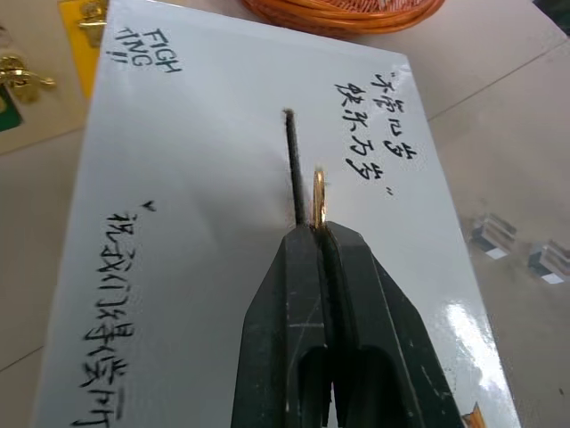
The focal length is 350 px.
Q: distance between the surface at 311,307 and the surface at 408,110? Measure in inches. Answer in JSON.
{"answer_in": 4.3}
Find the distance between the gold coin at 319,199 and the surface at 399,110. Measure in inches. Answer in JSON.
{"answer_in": 2.6}
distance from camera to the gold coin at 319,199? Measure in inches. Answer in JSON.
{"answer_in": 4.0}
